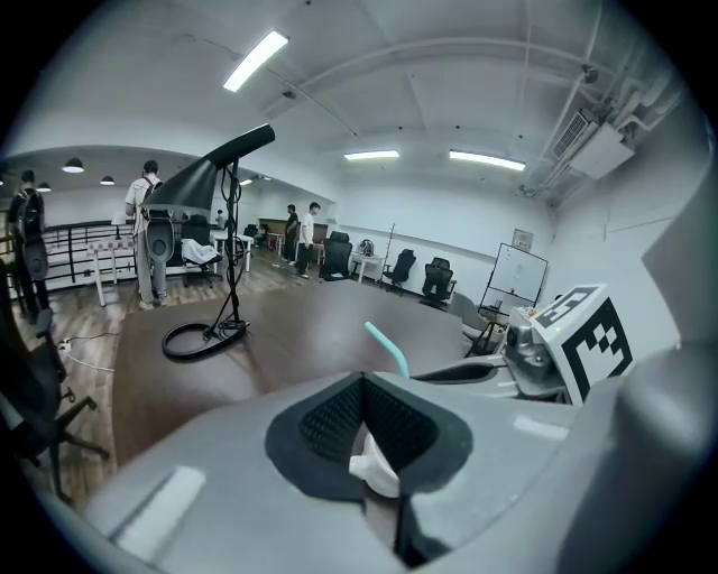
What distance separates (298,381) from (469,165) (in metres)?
4.450

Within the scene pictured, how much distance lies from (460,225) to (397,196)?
65.83 inches

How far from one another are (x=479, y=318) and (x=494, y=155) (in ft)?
10.767

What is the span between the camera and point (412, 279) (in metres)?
4.112

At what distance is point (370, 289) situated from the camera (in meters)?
1.052

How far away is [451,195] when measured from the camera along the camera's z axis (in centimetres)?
326.9

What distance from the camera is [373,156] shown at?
9.151ft

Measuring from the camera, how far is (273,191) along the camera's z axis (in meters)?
4.840

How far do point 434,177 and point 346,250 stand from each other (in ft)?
9.230

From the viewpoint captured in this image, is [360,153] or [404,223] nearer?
[360,153]

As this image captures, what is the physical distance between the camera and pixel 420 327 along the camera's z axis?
636mm

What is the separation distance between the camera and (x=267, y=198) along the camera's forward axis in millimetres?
4891

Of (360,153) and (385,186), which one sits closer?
(360,153)

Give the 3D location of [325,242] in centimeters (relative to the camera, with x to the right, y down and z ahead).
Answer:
(-55.8, -73.3, 262.6)

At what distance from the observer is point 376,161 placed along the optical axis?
12.134ft

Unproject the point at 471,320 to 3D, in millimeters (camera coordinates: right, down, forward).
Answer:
(1050, 300, 1429)

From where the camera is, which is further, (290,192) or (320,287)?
(290,192)
